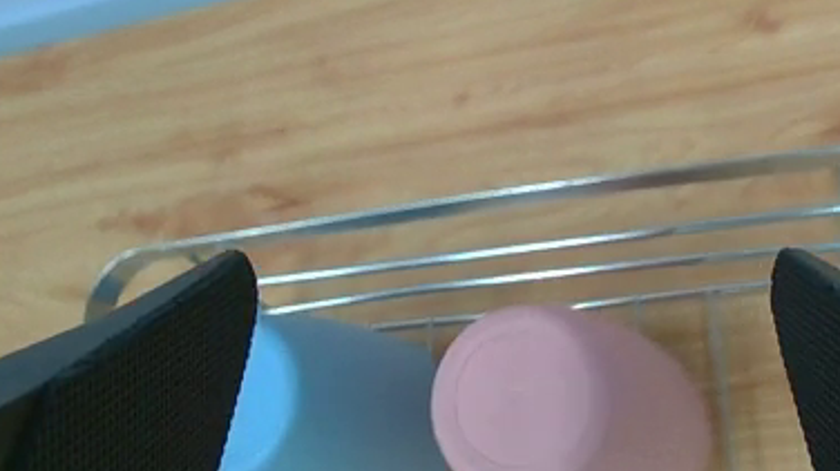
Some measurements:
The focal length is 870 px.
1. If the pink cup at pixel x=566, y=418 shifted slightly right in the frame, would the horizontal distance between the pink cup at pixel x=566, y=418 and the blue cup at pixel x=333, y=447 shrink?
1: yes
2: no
2
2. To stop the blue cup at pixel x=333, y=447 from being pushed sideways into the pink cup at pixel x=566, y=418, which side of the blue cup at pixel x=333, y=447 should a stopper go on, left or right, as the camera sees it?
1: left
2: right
2
